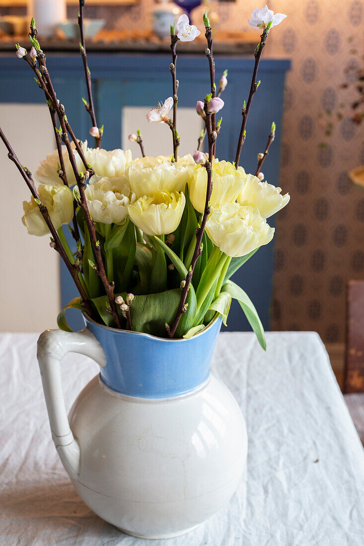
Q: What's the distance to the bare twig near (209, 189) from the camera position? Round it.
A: 76 cm
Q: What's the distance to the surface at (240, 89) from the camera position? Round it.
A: 221 cm
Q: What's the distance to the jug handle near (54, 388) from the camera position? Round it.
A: 86 cm
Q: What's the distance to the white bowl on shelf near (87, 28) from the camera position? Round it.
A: 227 cm
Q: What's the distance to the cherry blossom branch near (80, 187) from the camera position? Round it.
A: 77 cm
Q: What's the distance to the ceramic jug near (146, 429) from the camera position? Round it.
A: 86 cm
